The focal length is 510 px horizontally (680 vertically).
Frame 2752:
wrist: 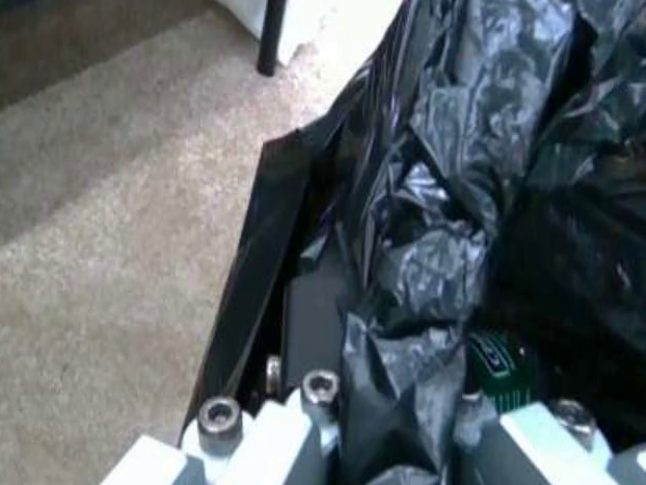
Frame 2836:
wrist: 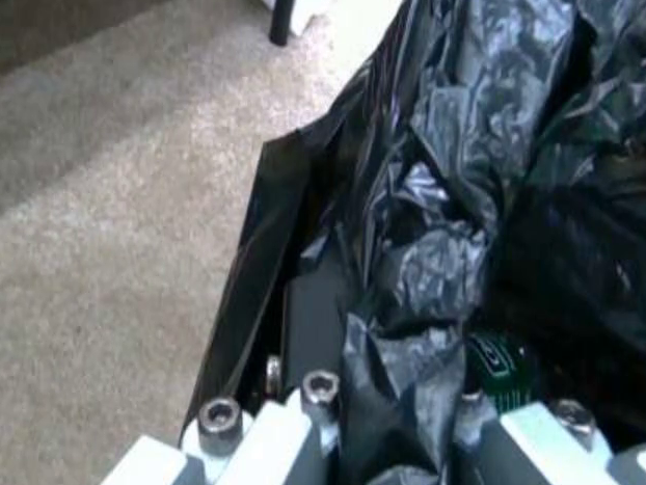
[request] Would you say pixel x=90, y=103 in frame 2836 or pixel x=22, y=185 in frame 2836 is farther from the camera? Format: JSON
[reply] {"estimate": "pixel x=90, y=103 in frame 2836"}
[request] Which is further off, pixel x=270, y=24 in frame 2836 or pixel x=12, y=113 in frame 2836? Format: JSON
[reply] {"estimate": "pixel x=270, y=24 in frame 2836"}
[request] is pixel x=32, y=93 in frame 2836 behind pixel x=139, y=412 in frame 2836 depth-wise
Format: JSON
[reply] {"estimate": true}
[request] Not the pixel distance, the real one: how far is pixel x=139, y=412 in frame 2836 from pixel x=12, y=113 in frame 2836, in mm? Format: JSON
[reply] {"estimate_mm": 269}
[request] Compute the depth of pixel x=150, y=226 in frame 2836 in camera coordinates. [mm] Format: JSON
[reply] {"estimate_mm": 470}
